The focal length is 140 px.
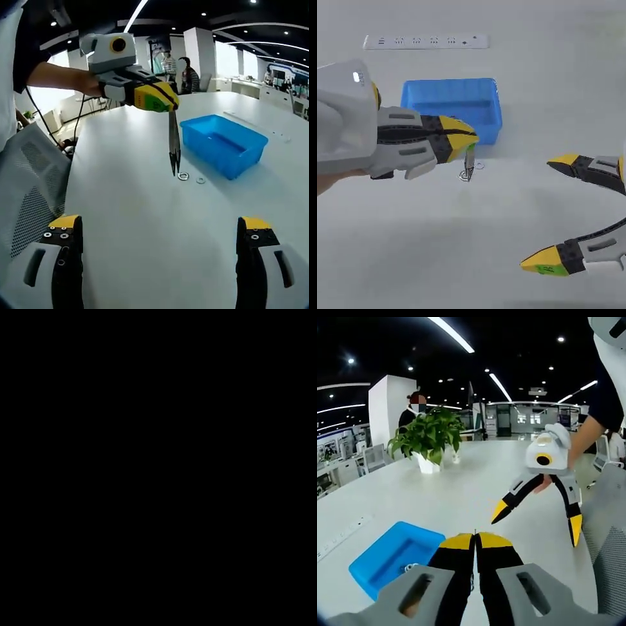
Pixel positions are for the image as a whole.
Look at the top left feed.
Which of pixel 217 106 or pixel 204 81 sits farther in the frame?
pixel 204 81

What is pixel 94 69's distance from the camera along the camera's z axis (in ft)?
0.534

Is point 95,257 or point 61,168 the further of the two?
point 61,168

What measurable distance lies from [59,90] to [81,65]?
1040 millimetres

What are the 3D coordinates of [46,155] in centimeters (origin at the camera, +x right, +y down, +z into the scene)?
(-25.4, 0.2, 24.6)

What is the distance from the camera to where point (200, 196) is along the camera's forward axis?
186 mm

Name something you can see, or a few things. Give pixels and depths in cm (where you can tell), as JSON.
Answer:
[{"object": "tweezers", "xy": [175, 145], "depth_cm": 17.7}, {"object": "container", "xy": [224, 145]}]

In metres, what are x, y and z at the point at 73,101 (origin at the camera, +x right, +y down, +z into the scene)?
(-2.611, -1.691, 3.598)

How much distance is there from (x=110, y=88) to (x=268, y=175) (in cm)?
30.2

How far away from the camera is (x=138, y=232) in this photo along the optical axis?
15.3 centimetres

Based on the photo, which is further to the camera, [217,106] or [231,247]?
[217,106]

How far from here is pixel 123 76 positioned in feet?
0.614

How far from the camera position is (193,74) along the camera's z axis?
6.370ft

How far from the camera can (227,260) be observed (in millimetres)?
100

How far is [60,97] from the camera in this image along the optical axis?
131.34 inches

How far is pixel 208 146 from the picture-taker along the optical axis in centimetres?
23.2

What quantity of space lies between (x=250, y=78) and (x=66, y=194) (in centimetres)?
594.8

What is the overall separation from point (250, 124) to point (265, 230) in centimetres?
43.9
